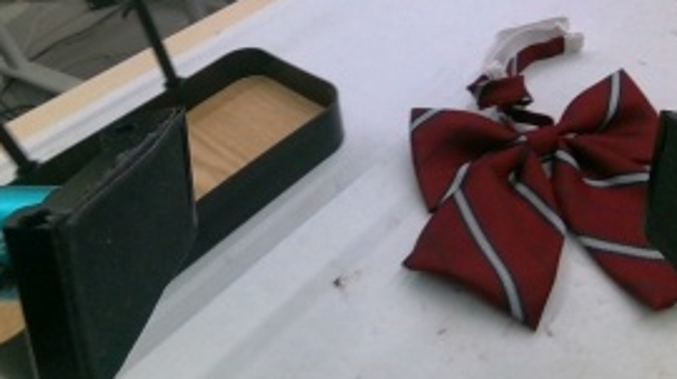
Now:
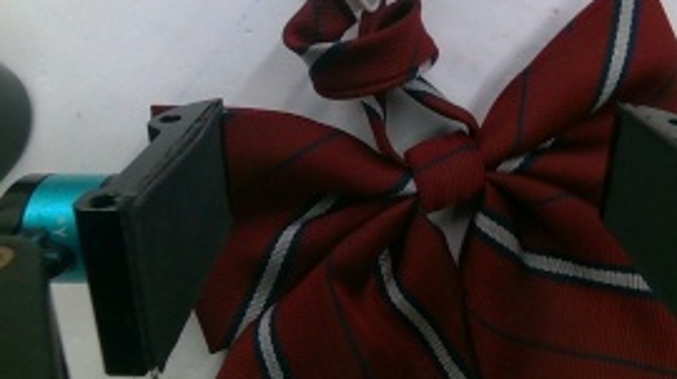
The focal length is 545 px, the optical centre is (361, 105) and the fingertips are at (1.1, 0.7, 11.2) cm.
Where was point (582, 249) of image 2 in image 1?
[611, 169]
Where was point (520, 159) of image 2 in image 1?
[574, 133]
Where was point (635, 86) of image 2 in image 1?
[626, 111]
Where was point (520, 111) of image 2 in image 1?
[572, 115]
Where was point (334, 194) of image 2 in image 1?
[488, 145]
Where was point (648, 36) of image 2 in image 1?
[627, 92]
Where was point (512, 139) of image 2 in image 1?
[570, 125]
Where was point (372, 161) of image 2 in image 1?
[503, 129]
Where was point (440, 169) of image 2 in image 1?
[536, 133]
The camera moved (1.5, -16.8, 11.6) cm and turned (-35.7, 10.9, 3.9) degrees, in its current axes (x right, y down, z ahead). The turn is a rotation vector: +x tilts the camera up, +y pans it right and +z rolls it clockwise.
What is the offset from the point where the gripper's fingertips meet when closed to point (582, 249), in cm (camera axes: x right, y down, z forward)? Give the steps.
In image 1: (611, 169)
Lens distortion: small
Without the rotation = (611, 169) rotated by (35.7, -10.9, -3.9) degrees = (508, -206)
Parallax in y = -206 − 249 = -455 px
Pixels from centre = -206 − 105 = -311 px
Depth = (focal length × move down − pixels from centre × move ahead) / parallax = (545 × (-16.8) − (-311) × 11.6) / (-455) = (-9156 − (-3607.6)) / (-455) = -5548.4 / (-455) = 12.2 cm
Right of the camera = (x − centre x) × depth / focal length = (582 − 361) × 12.2 / 545 = 4.9 cm
Down from the camera = (y − centre y) × depth / focal length = (249 − 105) × 12.2 / 545 = 3.2 cm
From the fingertips = (right, down, depth) − fingertips = (4.9, 3.2, 12.2) − (1.1, 0.7, 11.2) = (3.8, 2.5, 1.0) cm
Between the fingers? no
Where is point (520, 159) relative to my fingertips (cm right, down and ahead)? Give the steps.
In image 1: (574, 133)
Lens distortion: small
Without the rotation = (574, 133) rotated by (35.7, -10.9, -3.9) degrees = (475, -251)
Parallax in y = -251 − 159 = -410 px
Pixels from centre = -251 − 105 = -356 px
Depth = (focal length × move down − pixels from centre × move ahead) / parallax = (545 × (-16.8) − (-356) × 11.6) / (-410) = (-9156 − (-4129.6)) / (-410) = -5026.4 / (-410) = 12.3 cm
Right of the camera = (x − centre x) × depth / focal length = (520 − 361) × 12.3 / 545 = 3.6 cm
Down from the camera = (y − centre y) × depth / focal length = (159 − 105) × 12.3 / 545 = 1.2 cm
From the fingertips = (right, down, depth) − fingertips = (3.6, 1.2, 12.3) − (1.1, 0.7, 11.2) = (2.5, 0.5, 1.1) cm
Between the fingers? maybe
